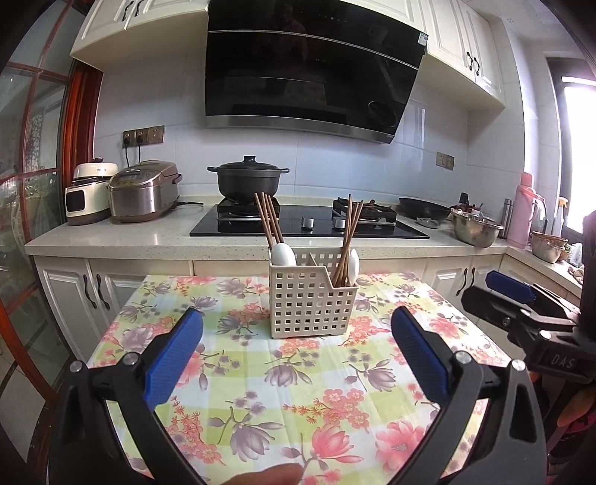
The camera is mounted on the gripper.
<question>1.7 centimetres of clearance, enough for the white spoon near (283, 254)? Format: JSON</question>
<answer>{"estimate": false}</answer>
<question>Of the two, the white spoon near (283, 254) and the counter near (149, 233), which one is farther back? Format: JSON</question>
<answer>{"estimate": "counter"}</answer>
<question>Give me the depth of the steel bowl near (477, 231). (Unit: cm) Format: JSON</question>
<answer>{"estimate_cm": 68.7}</answer>
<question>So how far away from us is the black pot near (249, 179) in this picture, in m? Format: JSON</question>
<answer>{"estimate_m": 0.707}</answer>
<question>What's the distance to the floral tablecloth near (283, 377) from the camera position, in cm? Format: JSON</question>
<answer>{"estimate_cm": 30.4}</answer>
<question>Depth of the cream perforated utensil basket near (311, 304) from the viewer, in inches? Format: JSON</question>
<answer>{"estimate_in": 14.5}</answer>
